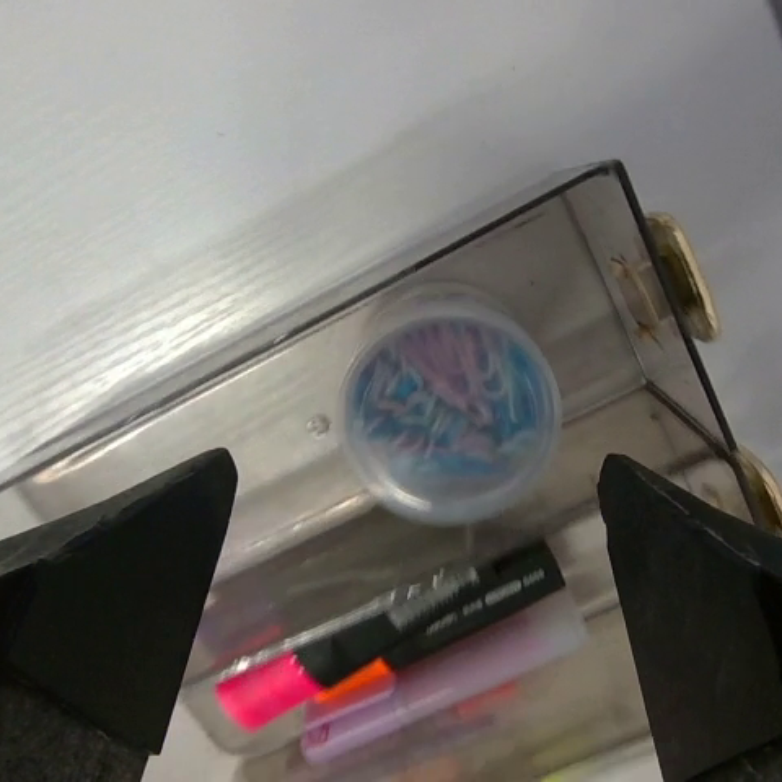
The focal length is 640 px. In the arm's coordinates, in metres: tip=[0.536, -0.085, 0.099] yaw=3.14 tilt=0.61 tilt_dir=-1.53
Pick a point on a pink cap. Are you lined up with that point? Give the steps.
Pink cap: at (263, 693)
Spot straight below the gripper: (421, 429)
Error right in the picture ≈ -0.057 m
Error up in the picture ≈ -0.101 m
Picture right, in the arm's axes = (cos(yaw), sin(yaw)) = (cos(3.14), sin(3.14)) = (-1.000, 0.002)
Picture up, in the arm's axes = (-sin(yaw), cos(yaw)) = (-0.002, -1.000)
Move = error right × picture right + error up × picture up = -0.057 × (-1.000, 0.002) + (-0.101) × (-0.002, -1.000) = (0.057, 0.101) m
Goal = tip + move = (0.536, -0.085) + (0.057, 0.101) = (0.593, 0.016) m
Length of the move = √(0.057² + 0.101²) = 0.116 m
Lined up (within 0.02 m)? 0.116 ≥ 0.02, so no
